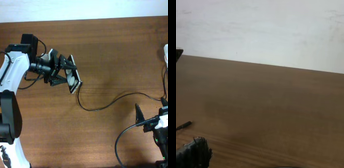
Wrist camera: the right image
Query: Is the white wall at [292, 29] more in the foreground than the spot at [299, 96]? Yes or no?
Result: no
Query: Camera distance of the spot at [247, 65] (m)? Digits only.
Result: 0.664
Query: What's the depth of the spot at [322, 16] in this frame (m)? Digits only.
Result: 0.510
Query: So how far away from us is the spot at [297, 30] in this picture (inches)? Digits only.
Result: 22.1
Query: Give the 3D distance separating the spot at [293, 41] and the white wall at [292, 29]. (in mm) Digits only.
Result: 41
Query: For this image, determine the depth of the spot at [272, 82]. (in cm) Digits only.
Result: 53.3
